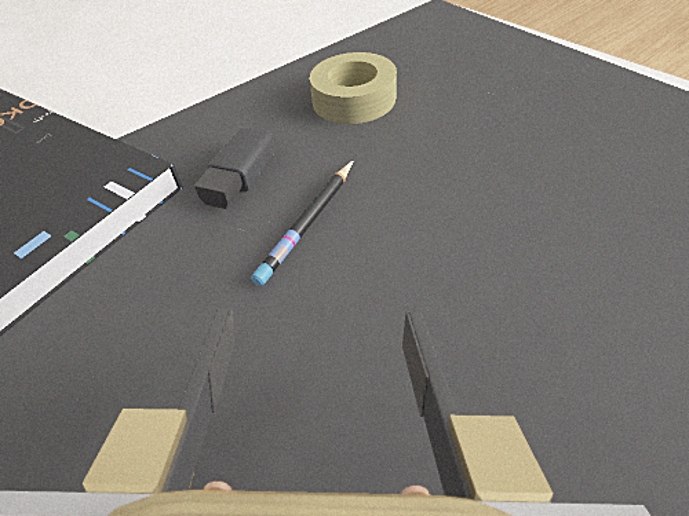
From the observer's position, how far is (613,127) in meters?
0.291

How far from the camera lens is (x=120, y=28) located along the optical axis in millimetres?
442

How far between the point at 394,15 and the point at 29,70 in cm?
31.4

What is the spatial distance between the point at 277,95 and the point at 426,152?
121 mm

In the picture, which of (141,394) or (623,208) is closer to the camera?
(141,394)

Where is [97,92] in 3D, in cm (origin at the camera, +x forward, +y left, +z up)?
(36.5, 19.2, 12.8)

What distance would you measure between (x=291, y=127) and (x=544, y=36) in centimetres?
20.5

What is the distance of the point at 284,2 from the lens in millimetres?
450

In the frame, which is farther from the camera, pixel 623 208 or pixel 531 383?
pixel 623 208

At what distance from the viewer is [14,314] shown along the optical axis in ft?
0.724

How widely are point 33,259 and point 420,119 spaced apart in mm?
233

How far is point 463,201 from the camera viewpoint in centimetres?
25.8

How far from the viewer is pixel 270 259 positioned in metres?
0.229

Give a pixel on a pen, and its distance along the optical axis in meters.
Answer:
[299, 227], 0.243 meters

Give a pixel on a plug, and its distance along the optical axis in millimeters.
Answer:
(236, 167), 262 millimeters

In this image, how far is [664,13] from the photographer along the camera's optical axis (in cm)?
187.6

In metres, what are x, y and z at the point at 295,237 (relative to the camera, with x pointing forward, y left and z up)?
(0.240, 0.025, 0.010)

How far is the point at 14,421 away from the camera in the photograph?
188 millimetres

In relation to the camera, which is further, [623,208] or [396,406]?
[623,208]
